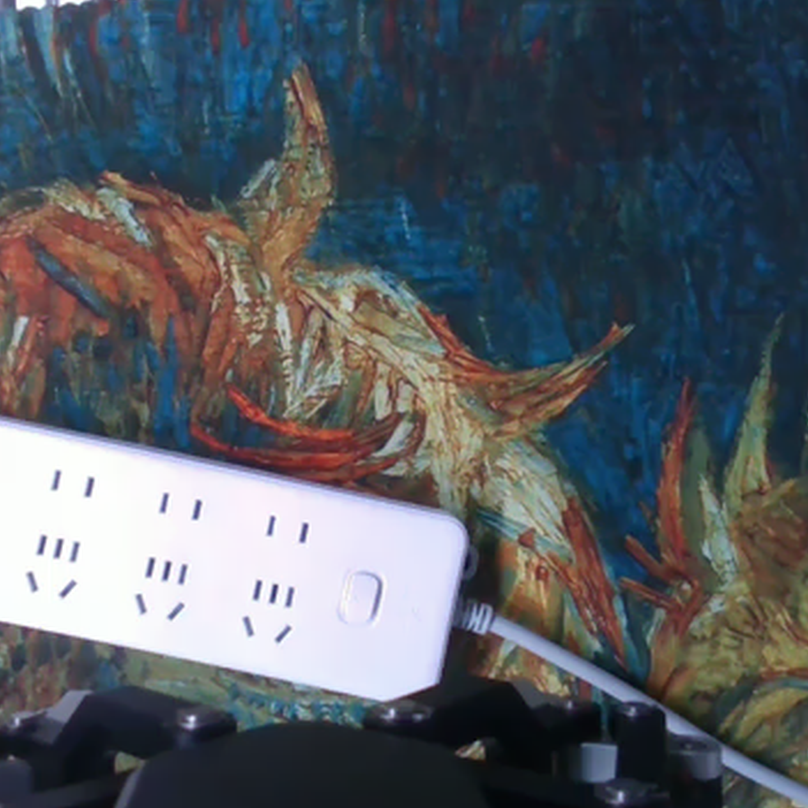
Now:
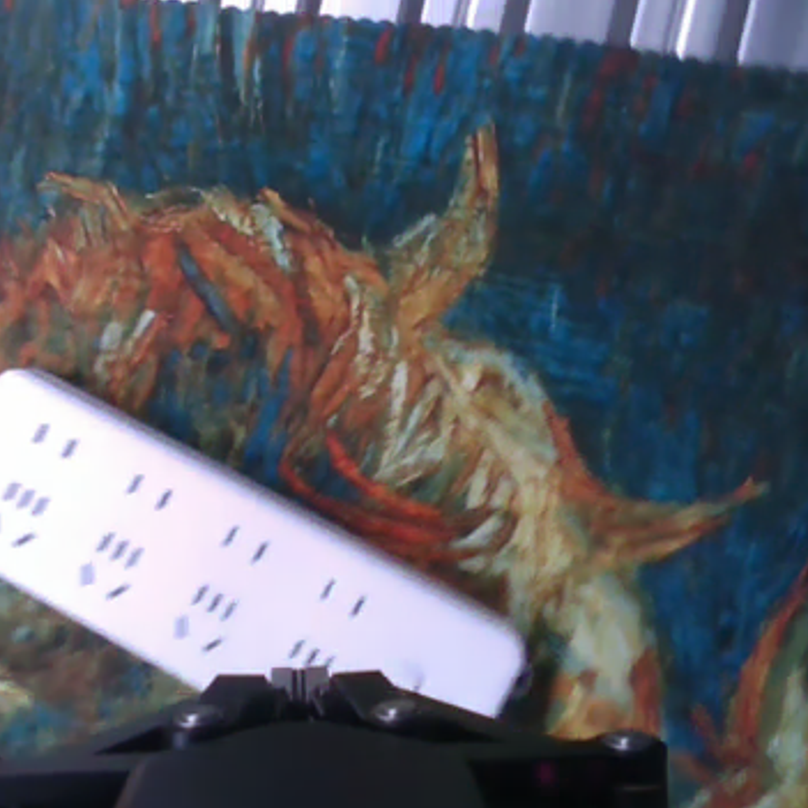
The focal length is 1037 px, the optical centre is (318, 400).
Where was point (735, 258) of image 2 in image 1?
[549, 133]
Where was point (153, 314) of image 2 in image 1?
[26, 319]
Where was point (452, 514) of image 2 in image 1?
[364, 430]
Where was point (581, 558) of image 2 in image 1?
[490, 435]
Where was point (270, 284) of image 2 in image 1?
[135, 262]
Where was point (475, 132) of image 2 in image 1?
[290, 75]
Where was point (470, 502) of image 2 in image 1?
[378, 414]
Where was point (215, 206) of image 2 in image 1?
[60, 200]
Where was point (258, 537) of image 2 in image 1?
[191, 498]
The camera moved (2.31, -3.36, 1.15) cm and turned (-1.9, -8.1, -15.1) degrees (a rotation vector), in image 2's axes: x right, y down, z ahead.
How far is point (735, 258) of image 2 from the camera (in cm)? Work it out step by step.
In image 1: (549, 133)
Lens distortion: small
Without the rotation = (549, 133) rotated by (1.9, 8.1, 15.1) degrees = (781, 176)
Parallax in y = 176 − 258 = -82 px
Pixels from centre = 176 − 400 = -224 px
Depth = (focal length × move down − pixels from centre × move ahead) / parallax = (1037 × (-3.36) − (-224) × 1.15) / (-82) = (-3484.32 − (-257.6)) / (-82) = -3226.72 / (-82) = 39.4 cm
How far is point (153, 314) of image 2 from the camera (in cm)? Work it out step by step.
In image 1: (26, 319)
Lens distortion: small
Without the rotation = (26, 319) rotated by (1.9, 8.1, 15.1) degrees = (211, 235)
Parallax in y = 235 − 314 = -79 px
Pixels from centre = 235 − 400 = -165 px
Depth = (focal length × move down − pixels from centre × move ahead) / parallax = (1037 × (-3.36) − (-165) × 1.15) / (-79) = (-3484.32 − (-189.75)) / (-79) = -3294.57 / (-79) = 41.7 cm
